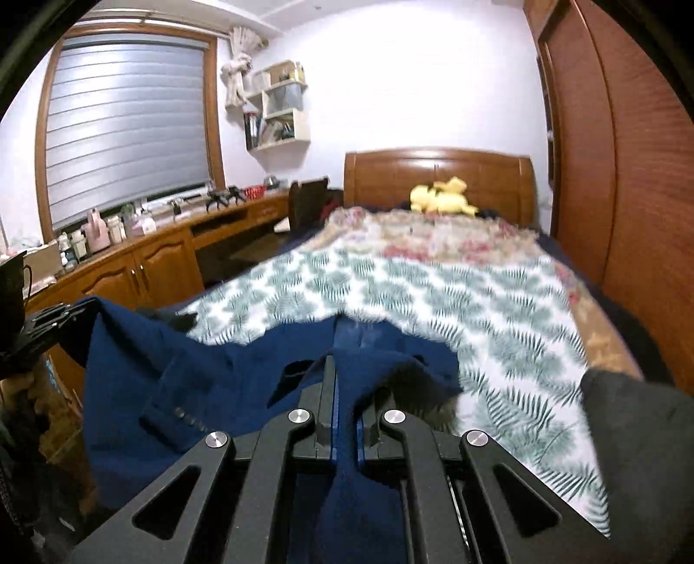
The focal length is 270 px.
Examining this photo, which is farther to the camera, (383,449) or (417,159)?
(417,159)

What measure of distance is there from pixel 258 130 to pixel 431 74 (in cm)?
138.8

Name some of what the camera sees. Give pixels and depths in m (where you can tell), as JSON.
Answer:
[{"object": "leaf-print sheet", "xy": [499, 312]}, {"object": "counter", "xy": [172, 244], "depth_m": 1.164}]

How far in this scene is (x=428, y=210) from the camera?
61.66 inches

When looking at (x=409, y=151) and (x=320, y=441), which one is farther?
(x=409, y=151)

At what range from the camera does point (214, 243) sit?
143.1cm

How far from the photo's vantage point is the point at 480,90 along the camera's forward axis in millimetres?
1280

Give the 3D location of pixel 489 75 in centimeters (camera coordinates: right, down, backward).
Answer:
(98.4, -143.4, -120.4)

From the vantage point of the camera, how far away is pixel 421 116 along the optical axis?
1.52m

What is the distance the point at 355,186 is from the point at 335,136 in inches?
17.01

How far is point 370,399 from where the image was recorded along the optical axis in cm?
9.6

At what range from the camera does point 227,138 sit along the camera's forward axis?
1.75 m

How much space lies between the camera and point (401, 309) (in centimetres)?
66.3

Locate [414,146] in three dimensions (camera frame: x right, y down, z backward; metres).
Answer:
(0.473, -0.944, -1.609)

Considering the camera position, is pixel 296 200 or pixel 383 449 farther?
pixel 296 200

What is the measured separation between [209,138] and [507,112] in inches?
83.52

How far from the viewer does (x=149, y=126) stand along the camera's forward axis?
1134mm

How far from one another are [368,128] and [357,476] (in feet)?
6.57
